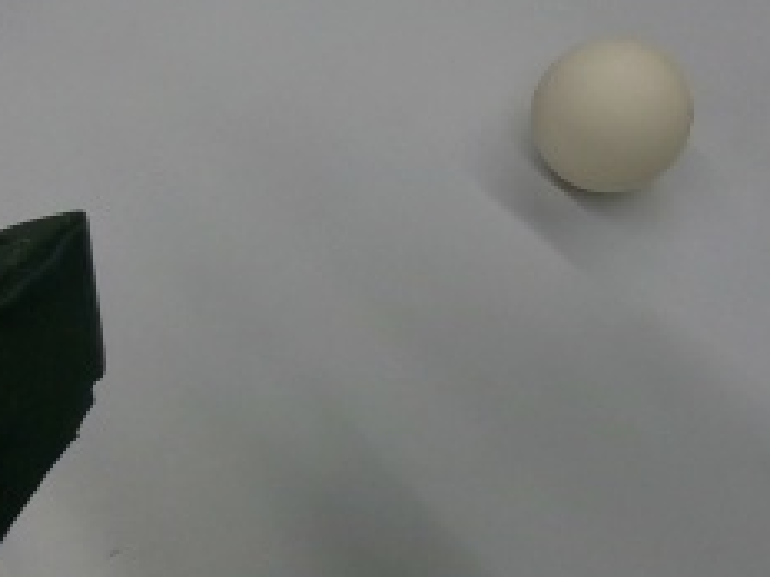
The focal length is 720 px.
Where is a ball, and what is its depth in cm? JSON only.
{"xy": [609, 114], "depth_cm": 17.2}
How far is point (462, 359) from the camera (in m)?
0.167
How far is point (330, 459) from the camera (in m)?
0.151
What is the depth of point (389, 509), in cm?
14.7
